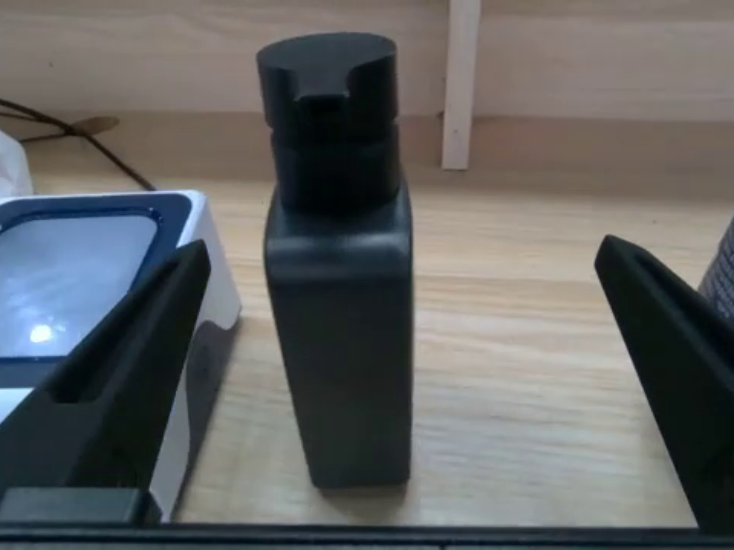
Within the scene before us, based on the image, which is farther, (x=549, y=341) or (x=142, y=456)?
(x=549, y=341)

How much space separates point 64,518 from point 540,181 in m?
0.320

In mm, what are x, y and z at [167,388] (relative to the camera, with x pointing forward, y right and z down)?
(98, -39, 22)

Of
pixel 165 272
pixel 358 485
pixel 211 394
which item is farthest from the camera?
pixel 211 394

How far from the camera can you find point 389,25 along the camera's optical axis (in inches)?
15.49

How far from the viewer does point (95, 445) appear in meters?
0.071

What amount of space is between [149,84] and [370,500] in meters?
0.440

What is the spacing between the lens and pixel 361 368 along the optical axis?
0.132 meters

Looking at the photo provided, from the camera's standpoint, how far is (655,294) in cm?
9.9

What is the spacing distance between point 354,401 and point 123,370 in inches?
2.81

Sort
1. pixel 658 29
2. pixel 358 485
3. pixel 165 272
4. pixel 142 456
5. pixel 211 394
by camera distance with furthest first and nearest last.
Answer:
pixel 658 29 > pixel 211 394 > pixel 358 485 > pixel 165 272 > pixel 142 456

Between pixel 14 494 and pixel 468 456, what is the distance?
0.150 meters

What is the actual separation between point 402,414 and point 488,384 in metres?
0.073

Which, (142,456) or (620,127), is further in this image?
(620,127)

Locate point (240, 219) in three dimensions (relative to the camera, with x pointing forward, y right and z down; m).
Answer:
(0.320, -0.080, -0.035)

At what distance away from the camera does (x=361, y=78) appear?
99mm

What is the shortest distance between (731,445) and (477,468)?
0.369 feet

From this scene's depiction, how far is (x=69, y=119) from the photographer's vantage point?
480 mm

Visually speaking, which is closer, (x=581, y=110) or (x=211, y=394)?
(x=211, y=394)

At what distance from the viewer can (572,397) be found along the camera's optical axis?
19.9 centimetres

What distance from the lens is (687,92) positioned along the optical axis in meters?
0.371

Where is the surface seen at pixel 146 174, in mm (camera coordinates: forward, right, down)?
(377, -165, -75)

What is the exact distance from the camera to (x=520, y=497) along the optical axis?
17.0 cm
